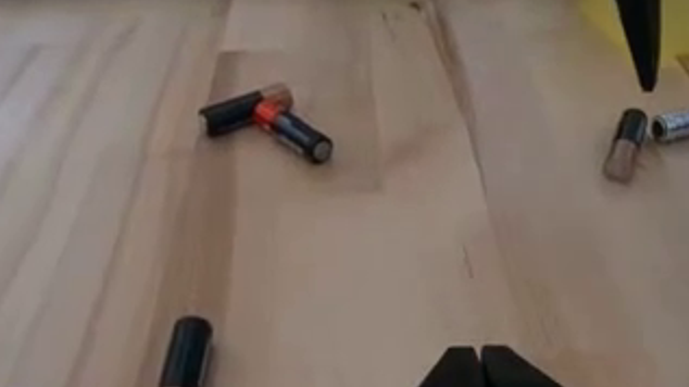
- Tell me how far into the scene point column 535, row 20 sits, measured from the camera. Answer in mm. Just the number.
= 471
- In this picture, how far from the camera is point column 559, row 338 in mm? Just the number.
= 253
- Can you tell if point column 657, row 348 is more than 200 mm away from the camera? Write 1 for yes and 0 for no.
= 1
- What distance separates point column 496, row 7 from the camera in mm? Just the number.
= 490
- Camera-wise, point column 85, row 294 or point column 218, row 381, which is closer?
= point column 218, row 381
